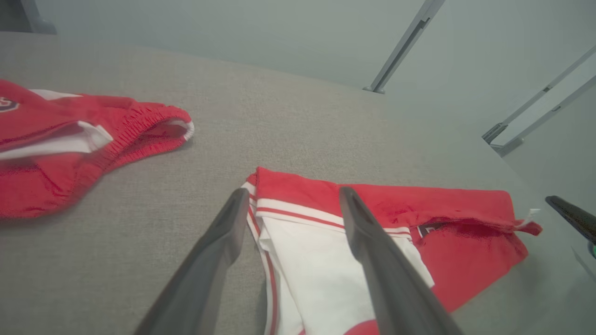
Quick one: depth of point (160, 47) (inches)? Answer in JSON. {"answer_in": 23.9}
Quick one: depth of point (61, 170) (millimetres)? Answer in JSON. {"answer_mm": 157}
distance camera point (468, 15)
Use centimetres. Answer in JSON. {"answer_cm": 73.1}
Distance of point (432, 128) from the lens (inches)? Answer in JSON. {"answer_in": 19.6}
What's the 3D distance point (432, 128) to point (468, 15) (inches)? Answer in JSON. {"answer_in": 22.3}
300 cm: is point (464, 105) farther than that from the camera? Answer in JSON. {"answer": false}
